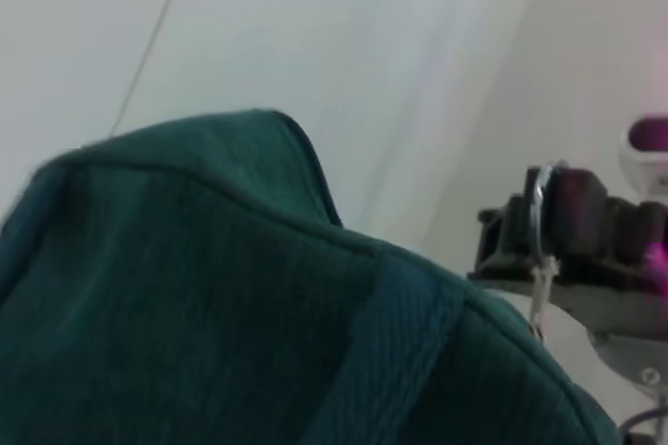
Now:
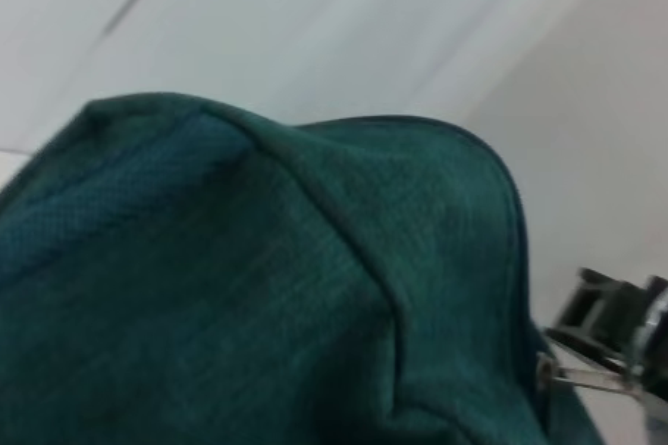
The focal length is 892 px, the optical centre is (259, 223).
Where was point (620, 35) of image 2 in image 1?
[523, 129]
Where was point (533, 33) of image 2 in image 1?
[446, 151]
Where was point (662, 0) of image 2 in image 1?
[546, 88]
